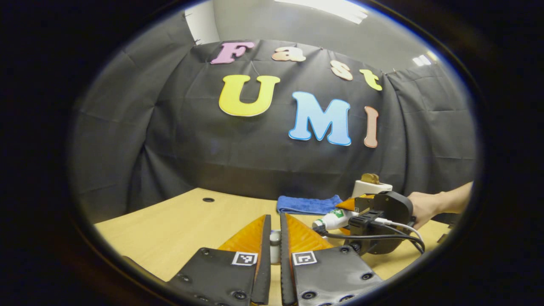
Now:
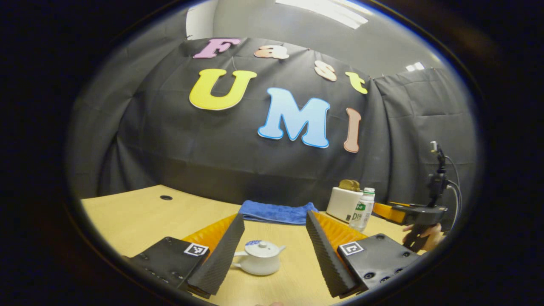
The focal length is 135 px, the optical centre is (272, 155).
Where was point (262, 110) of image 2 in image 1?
[290, 114]
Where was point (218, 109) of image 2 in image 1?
[250, 115]
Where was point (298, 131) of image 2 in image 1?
[324, 132]
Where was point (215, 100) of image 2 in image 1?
[245, 106]
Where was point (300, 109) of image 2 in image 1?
[324, 110]
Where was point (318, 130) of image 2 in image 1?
[341, 129]
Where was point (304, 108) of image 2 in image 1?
[328, 109]
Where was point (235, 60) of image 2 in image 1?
[255, 65]
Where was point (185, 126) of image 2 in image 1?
[219, 132]
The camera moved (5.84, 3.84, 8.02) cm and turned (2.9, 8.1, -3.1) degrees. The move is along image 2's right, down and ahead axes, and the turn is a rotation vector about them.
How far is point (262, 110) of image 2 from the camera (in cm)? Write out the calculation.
Match in image 1: (290, 114)
Lens distortion: too large to triangulate
Depth by eye ≈ 63.7 cm
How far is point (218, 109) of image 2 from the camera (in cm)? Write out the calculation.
Match in image 1: (250, 115)
Lens distortion: too large to triangulate
Depth by eye ≈ 59.3 cm
